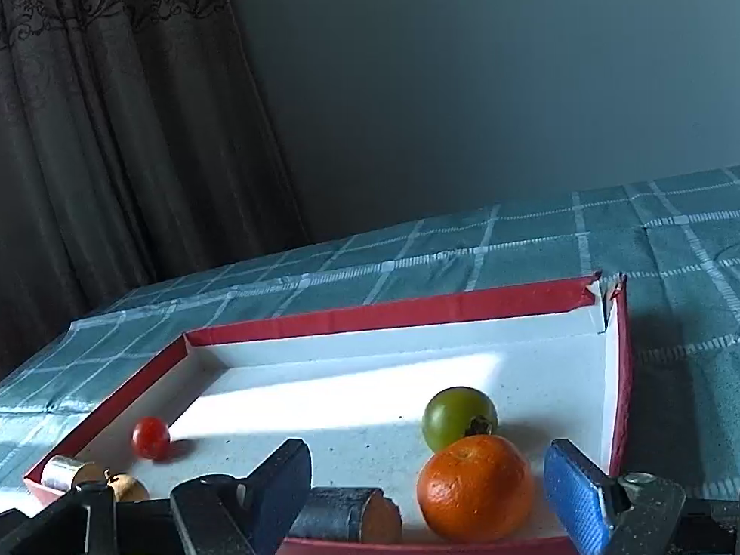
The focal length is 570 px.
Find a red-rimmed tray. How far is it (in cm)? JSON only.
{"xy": [397, 311], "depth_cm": 35.5}
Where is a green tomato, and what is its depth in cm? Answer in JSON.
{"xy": [459, 417], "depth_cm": 23.9}
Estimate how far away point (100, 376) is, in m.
0.471
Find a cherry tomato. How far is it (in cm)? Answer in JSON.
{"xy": [152, 437], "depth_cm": 30.8}
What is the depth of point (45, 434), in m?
0.390
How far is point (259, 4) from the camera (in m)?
1.204
